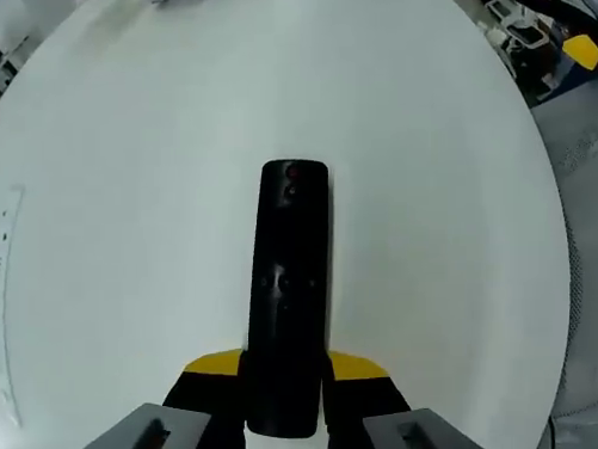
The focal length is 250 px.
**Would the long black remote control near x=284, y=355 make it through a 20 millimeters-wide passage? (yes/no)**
no

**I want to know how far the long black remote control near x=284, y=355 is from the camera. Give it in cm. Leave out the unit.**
10.7

